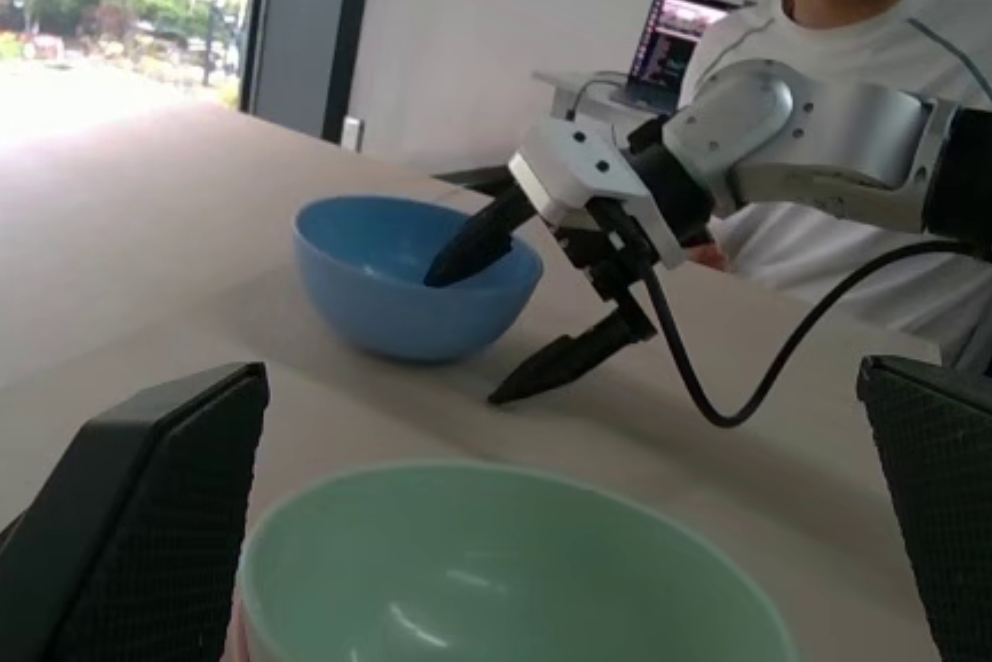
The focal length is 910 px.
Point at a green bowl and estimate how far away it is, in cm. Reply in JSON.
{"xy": [571, 637], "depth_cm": 28.0}
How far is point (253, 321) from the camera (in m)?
0.446
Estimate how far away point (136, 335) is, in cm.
41.0
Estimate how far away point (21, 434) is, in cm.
33.0
